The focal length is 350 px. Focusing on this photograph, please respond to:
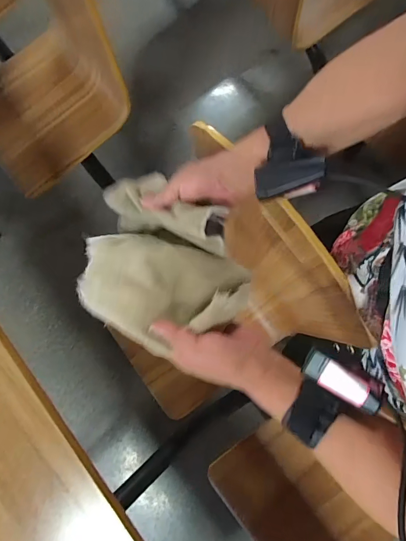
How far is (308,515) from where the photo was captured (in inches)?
34.50

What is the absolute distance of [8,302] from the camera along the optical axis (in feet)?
4.136

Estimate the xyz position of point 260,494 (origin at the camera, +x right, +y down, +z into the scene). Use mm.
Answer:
(146, 572, 884)

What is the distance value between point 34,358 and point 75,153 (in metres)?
0.738

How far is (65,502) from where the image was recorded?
20.63 inches

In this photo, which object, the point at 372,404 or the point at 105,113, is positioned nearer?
the point at 372,404

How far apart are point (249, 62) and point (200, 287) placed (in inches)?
55.70

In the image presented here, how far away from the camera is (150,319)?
1.195ft

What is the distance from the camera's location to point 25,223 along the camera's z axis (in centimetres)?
142.0

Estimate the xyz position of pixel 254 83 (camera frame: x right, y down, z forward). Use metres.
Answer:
(0.213, -0.780, 1.442)

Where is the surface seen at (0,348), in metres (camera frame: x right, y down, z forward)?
(-0.325, 0.125, 0.554)

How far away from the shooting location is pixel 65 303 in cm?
137.4

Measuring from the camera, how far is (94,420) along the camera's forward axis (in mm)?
1257

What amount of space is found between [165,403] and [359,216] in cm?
66.1

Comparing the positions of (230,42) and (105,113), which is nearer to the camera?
(105,113)

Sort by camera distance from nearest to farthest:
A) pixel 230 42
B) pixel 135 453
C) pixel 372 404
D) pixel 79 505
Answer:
pixel 372 404 → pixel 79 505 → pixel 135 453 → pixel 230 42

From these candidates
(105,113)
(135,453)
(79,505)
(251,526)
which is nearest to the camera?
(79,505)

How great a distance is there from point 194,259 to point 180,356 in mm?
113

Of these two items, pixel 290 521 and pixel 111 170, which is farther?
pixel 111 170

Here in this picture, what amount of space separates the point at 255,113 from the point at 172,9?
0.674 meters

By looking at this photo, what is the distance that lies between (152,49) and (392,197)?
52.81 inches

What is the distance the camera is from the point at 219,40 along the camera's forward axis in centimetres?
139.3

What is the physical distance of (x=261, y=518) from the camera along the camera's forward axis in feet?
2.788
